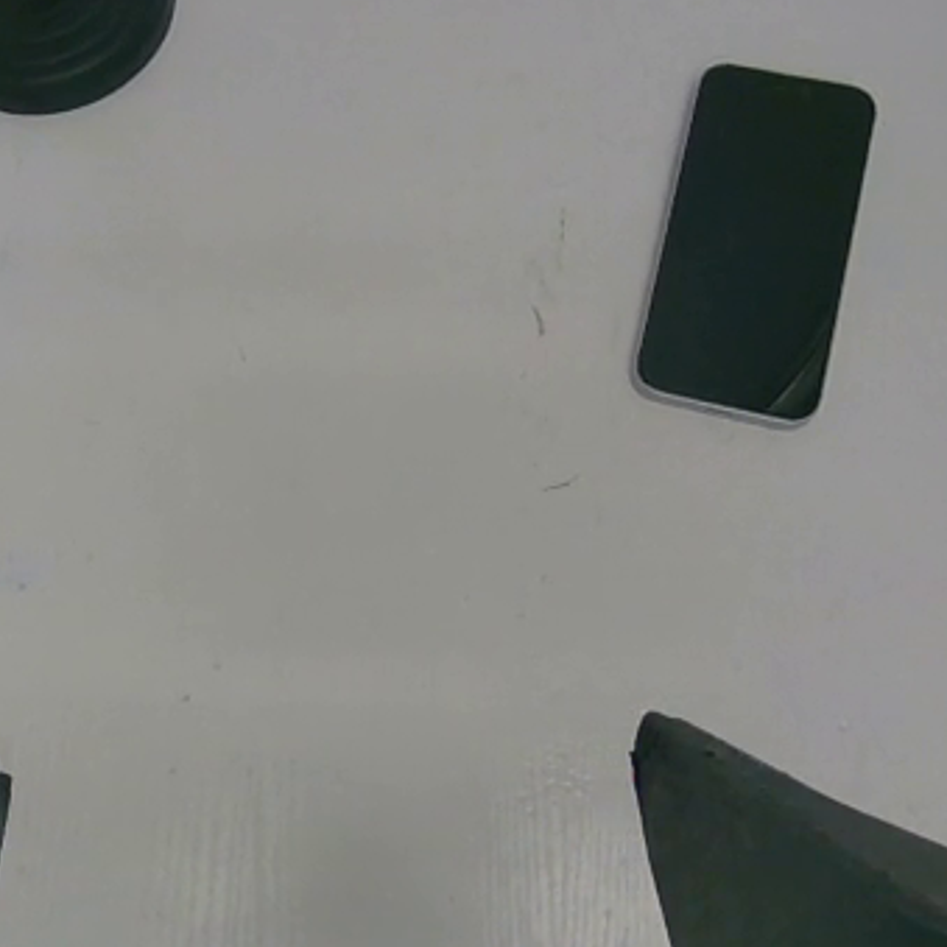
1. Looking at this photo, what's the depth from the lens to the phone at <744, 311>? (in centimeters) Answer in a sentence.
I'd estimate 41.4 centimetres.
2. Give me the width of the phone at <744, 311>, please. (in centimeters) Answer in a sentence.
I'd say 6.9 centimetres.
